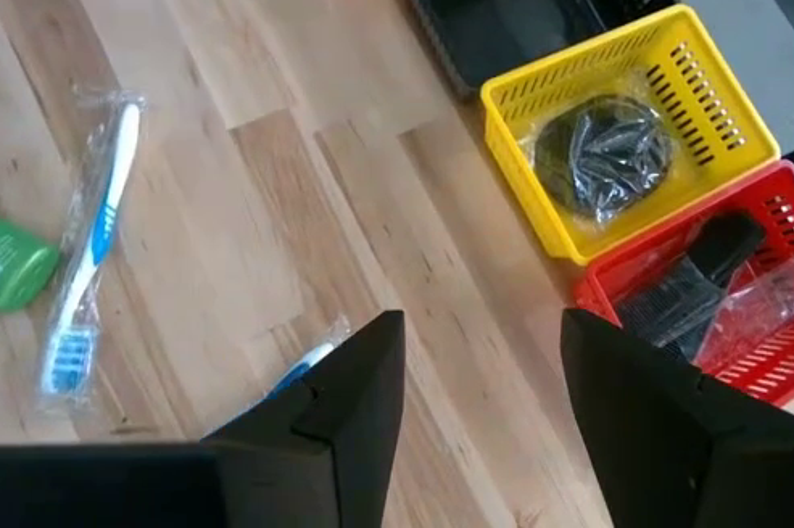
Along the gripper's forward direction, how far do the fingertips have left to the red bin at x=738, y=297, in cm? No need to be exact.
Estimated 19 cm.

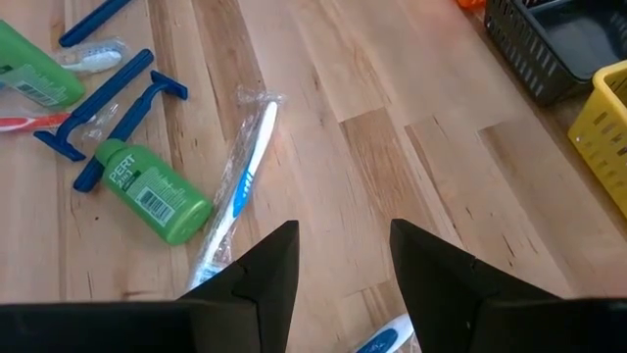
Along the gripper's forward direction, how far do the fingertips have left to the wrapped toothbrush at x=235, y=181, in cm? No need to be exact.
Estimated 11 cm.

